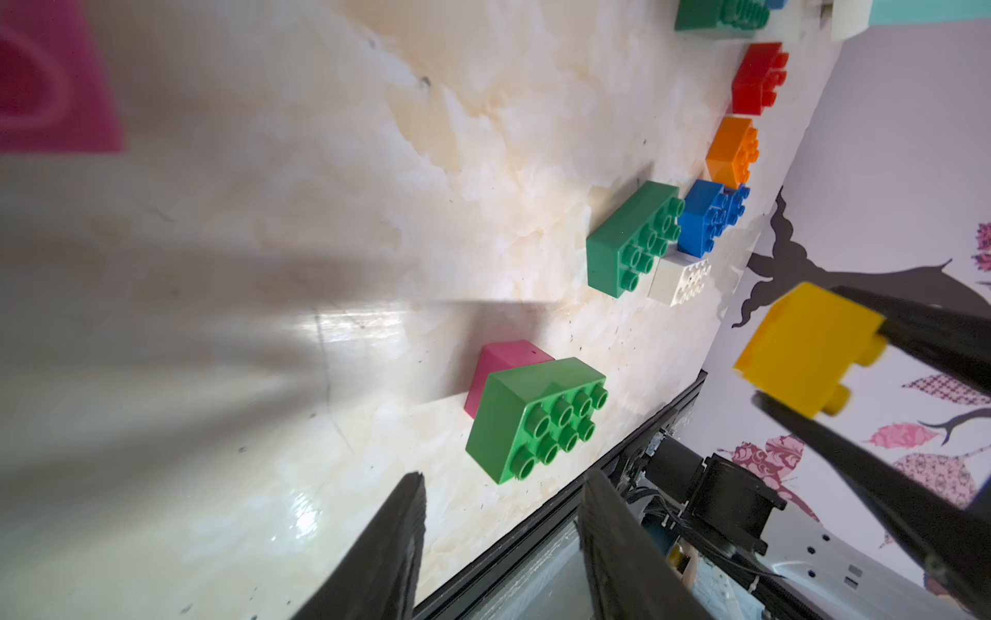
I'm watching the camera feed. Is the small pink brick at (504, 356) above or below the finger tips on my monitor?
above
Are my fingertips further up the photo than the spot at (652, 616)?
yes
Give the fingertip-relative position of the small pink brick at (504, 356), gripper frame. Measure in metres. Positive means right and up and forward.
0.002, 0.003, 0.056
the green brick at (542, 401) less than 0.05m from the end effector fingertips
yes
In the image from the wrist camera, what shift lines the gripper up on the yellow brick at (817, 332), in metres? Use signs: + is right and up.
0.089, 0.036
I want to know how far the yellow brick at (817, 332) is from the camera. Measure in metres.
0.096
